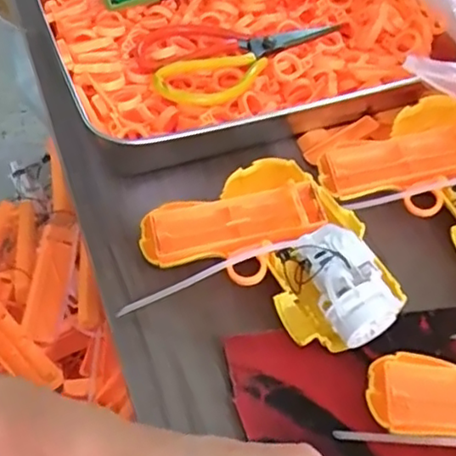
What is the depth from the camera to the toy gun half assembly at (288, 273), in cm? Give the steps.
Opposite edges: (140, 227), (347, 341)
Actual size across the view ≈ 14.5 cm
Size in pixels = √((347 - 140)² + (341 - 227)²) = 236 px
Focal length ≈ 600 px
Depth = focal length · actual size / size in pixels = 600 · 14.5 / 236 = 36.9 cm
